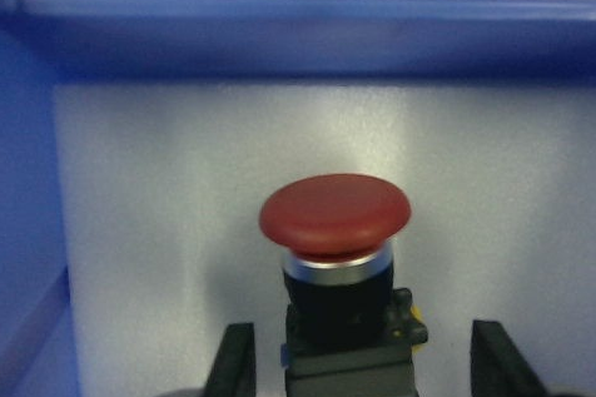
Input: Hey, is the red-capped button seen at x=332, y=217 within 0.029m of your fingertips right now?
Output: no
